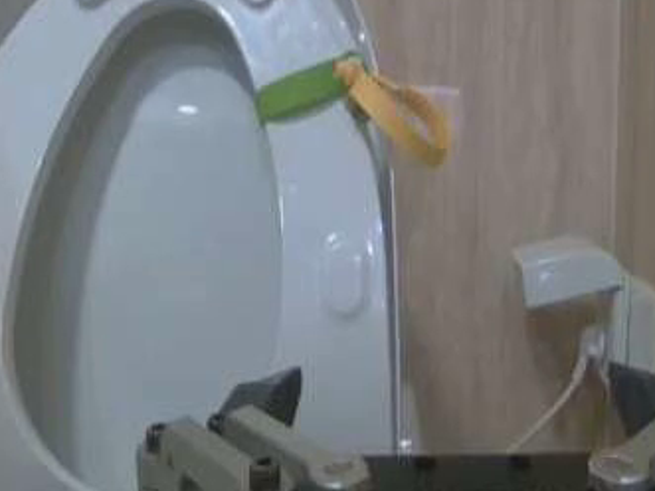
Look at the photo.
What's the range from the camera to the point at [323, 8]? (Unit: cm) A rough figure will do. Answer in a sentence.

The z-distance from the camera to the point at [323, 8] is 54cm.

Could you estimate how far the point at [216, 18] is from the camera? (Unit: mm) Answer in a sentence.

The z-distance from the camera to the point at [216, 18] is 552mm.

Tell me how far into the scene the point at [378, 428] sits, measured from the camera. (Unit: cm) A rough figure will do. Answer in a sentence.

From the viewpoint of this photo, the point at [378, 428] is 46cm away.

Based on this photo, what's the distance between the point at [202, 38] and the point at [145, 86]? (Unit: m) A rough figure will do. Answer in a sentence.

The distance separating the point at [202, 38] and the point at [145, 86] is roughly 0.06m.

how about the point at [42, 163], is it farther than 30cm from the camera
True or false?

True

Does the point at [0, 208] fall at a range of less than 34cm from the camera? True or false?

False

